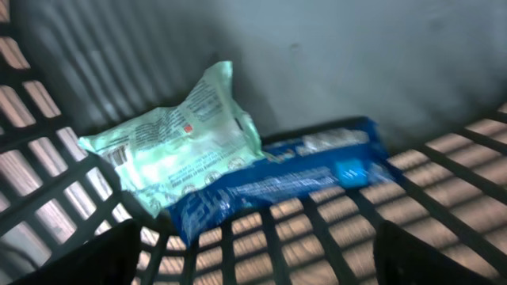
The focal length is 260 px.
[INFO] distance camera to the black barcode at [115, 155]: 18.1 cm
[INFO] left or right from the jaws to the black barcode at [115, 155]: Left
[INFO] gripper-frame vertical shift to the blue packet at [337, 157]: 2.0 cm down
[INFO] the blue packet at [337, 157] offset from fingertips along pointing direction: 9.5 cm
